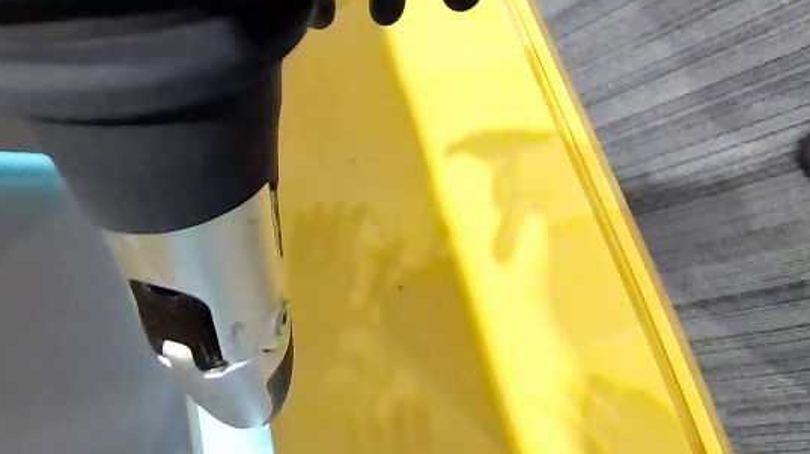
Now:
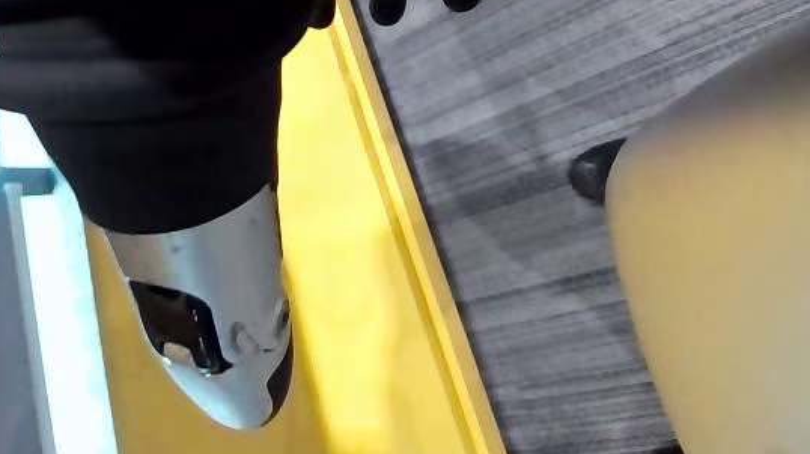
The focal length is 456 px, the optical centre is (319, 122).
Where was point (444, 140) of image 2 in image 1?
[624, 122]
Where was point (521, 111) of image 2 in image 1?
[728, 85]
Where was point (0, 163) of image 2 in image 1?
hidden
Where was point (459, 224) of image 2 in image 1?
[648, 218]
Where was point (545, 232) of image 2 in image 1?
[767, 226]
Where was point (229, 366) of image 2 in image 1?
on the gripper
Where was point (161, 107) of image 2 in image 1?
on the gripper
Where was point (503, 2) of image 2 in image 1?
out of view
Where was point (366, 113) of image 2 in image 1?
[551, 86]
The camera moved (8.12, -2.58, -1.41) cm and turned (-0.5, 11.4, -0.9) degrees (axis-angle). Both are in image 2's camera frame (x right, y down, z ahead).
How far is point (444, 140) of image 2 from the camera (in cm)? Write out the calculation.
Same point in image 1: (624, 122)
Lens distortion: small
With the camera's turn undone = (624, 122) rotated by (0.5, -11.4, 0.9) degrees = (507, 122)
Shift in x = 507 - 444 = 63 px
Pixels from centre = 507 - 319 = 188 px
Depth = (focal length * move right - pixels from centre * move ahead) / shift = (456 * 8.12 - 188 * (-1.41)) / 63 = (3702.72 - (-265.08)) / 63 = 3967.8 / 63 = 63.0 cm
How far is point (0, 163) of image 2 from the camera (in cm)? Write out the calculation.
Same point in image 1: hidden, so can't triangulate
Depth by eye ~ 92.2 cm
